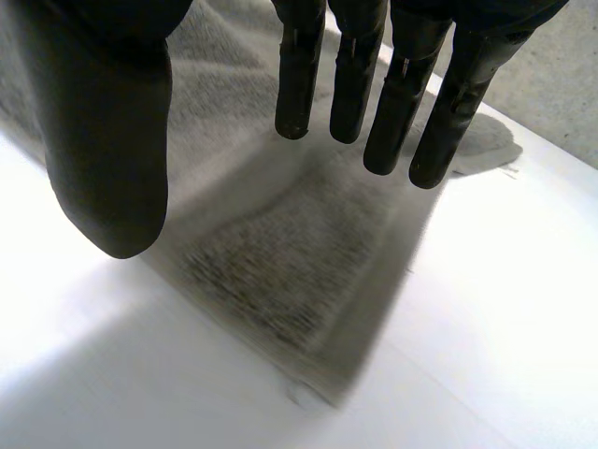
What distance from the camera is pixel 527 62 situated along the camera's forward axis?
0.519 m

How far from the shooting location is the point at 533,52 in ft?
1.675

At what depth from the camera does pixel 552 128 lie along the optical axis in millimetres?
532

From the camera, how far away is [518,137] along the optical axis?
0.500 metres

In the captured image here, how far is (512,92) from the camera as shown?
0.542 m

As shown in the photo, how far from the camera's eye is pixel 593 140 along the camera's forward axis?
513mm

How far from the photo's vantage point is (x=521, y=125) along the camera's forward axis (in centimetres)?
54.7
